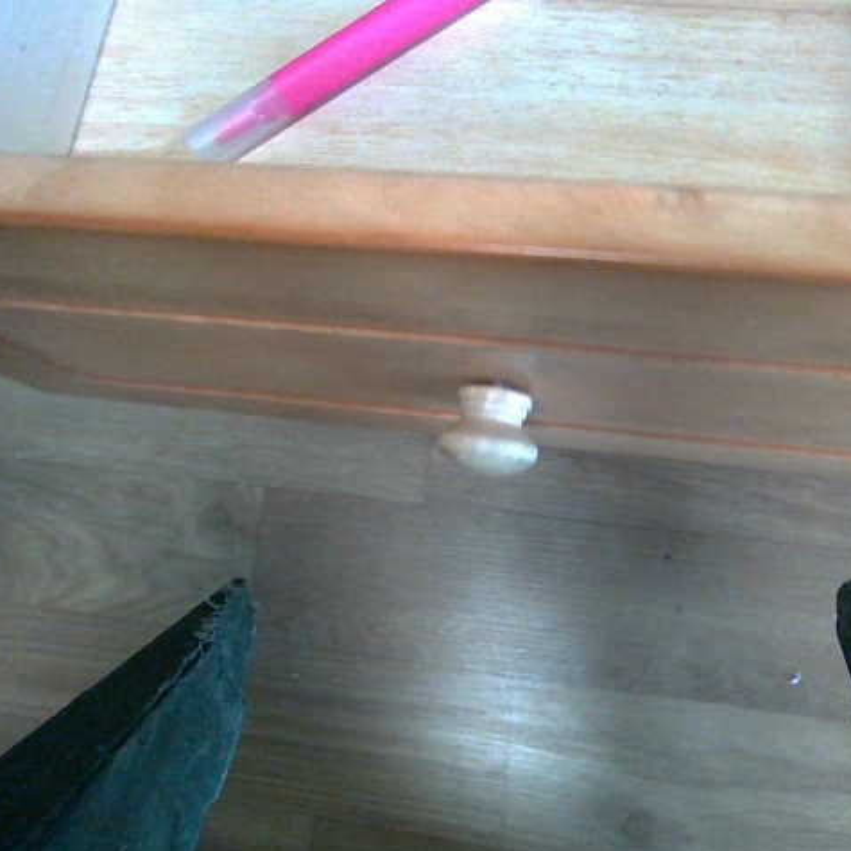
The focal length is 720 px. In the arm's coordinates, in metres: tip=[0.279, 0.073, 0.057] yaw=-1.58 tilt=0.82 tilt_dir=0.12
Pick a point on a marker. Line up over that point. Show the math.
Marker: pixel (346, 63)
Where the gripper would land: (562, 640)
Gap right in the image ~ -0.065 m
Gap up in the image ~ 0.182 m
Image right, in the arm's axes = (cos(yaw), sin(yaw)) = (cos(-1.58), sin(-1.58)) = (-0.009, -1.000)
Image up, in the arm's axes = (-sin(yaw), cos(yaw)) = (1.000, -0.009)
Move = gap right * image right + gap up * image up = -0.065 * (-0.009, -1.000) + 0.182 * (1.000, -0.009) = (0.183, 0.063) m
Target = tip + move = (0.279, 0.073) + (0.183, 0.063) = (0.462, 0.136) m
Length of the move = sqrt(0.183**2 + 0.063**2) = 0.194 m
Lined up before the move (within 0.02 m)? 0.194 >= 0.02, so no
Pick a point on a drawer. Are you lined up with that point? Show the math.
Drawer: pixel (704, 341)
Where the gripper would land: (562, 640)
Gap right in the image ~ 0.032 m
Gap up in the image ~ 0.047 m
Image right, in the arm's axes = (cos(yaw), sin(yaw)) = (cos(-1.58), sin(-1.58)) = (-0.009, -1.000)
Image up, in the arm's axes = (-sin(yaw), cos(yaw)) = (1.000, -0.009)
Move = gap right * image right + gap up * image up = 0.032 * (-0.009, -1.000) + 0.047 * (1.000, -0.009) = (0.047, -0.032) m
Target = tip + move = (0.279, 0.073) + (0.047, -0.032) = (0.326, 0.041) m
Length of the move = sqrt(0.047**2 + (-0.032)**2) = 0.057 m
Lined up (within 0.02 m)? 0.057 >= 0.02, so no
